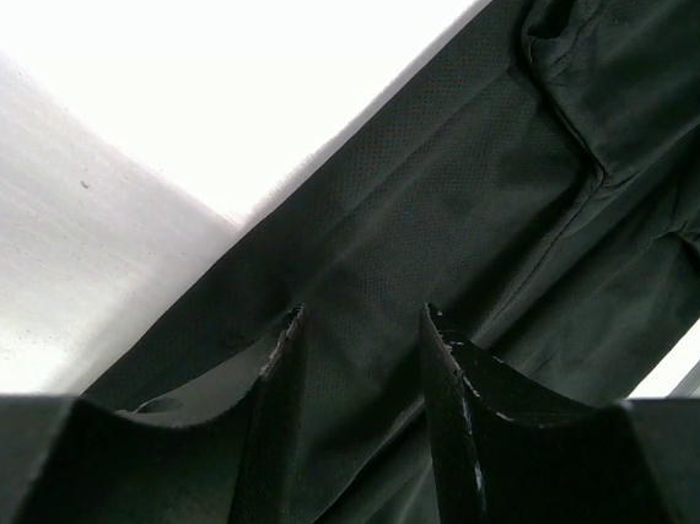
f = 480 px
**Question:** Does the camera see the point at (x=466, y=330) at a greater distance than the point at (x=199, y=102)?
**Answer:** yep

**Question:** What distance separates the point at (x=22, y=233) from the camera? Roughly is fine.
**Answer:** 5 inches

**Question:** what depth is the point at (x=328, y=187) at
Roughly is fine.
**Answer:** 6 inches

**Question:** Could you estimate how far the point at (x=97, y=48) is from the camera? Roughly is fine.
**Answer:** 5 inches

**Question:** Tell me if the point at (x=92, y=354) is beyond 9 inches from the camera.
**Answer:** nope

